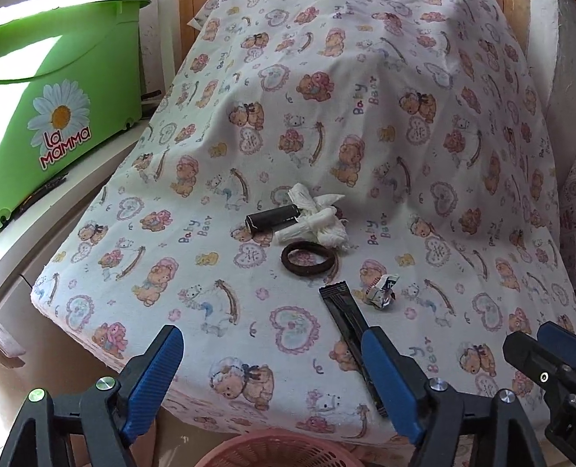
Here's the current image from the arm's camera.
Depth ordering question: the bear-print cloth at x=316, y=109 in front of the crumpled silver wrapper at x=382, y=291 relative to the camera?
no
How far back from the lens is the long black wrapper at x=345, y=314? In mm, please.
172 mm, roughly.
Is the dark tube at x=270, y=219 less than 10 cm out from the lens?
no
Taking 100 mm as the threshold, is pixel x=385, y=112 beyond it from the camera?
yes
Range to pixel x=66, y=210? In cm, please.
Around 26.1 cm.
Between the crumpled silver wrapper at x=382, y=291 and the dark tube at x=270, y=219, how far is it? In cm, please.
Around 11.3 cm.
